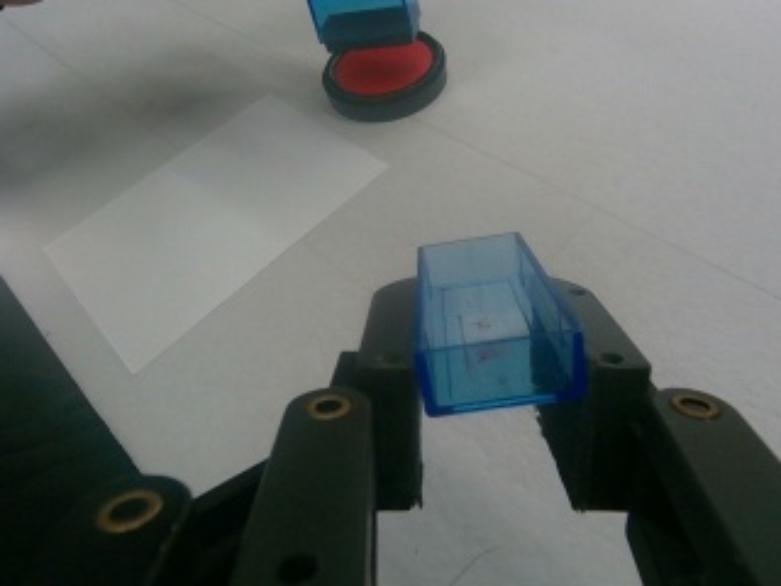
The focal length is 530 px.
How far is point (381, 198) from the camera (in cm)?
25.1
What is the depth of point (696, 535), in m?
0.055
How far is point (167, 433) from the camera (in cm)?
20.1
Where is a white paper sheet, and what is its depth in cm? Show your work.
Position in the image: (174, 245)
Endpoints: (88, 311), (317, 124)
Span in pixels = √((317 − 88)² + (311 − 124)²) = 296 px
Real span ≈ 14.5 cm
Distance from the camera = focal length × real span / span in pixels = 530 × 14.5 / 296 = 26.0 cm
